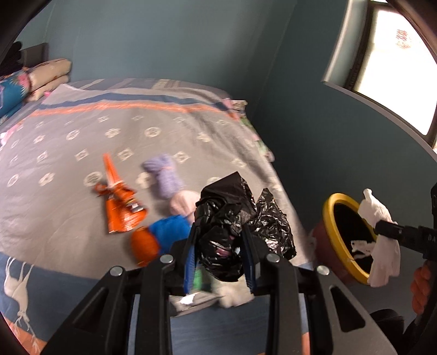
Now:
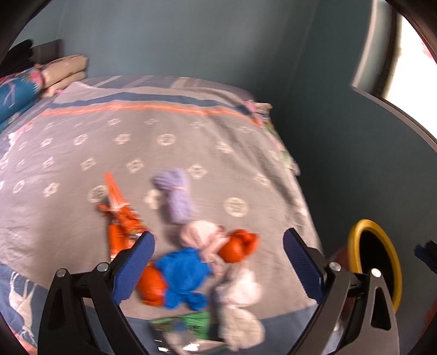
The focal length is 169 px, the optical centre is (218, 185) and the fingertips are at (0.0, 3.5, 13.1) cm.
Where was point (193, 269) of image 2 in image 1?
[182, 230]
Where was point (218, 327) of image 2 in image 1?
[210, 285]
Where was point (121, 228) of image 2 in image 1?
[117, 202]
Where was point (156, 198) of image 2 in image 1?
[146, 179]
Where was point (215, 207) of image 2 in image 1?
[199, 184]
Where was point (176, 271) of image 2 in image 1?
[168, 233]
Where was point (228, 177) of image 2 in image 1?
[209, 161]
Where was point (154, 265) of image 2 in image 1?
[149, 230]
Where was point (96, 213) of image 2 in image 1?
[92, 195]
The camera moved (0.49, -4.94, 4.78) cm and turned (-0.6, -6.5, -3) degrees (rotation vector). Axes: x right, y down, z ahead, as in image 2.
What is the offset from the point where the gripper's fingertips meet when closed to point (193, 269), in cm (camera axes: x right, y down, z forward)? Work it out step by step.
Match in image 1: (182, 230)
Lens distortion: too large to triangulate
Depth ≈ 20.7 cm
Right of the camera ≈ -3.5 cm
Down from the camera ≈ 11.3 cm
Offset = (right, down, depth) - fingertips = (-3.5, 11.3, 20.7) - (0.0, 3.5, 13.1) = (-3.5, 7.8, 7.6) cm
If I closed now, would that point be between the fingertips? no
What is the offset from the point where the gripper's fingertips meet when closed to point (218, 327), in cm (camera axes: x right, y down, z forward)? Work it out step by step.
Match in image 1: (210, 285)
Lens distortion: too large to triangulate
Depth ≈ 17.3 cm
Right of the camera ≈ -0.1 cm
Down from the camera ≈ 19.7 cm
Offset = (right, down, depth) - fingertips = (-0.1, 19.7, 17.3) - (0.0, 3.5, 13.1) = (-0.1, 16.2, 4.2) cm
If I closed now, would that point be between the fingertips? no
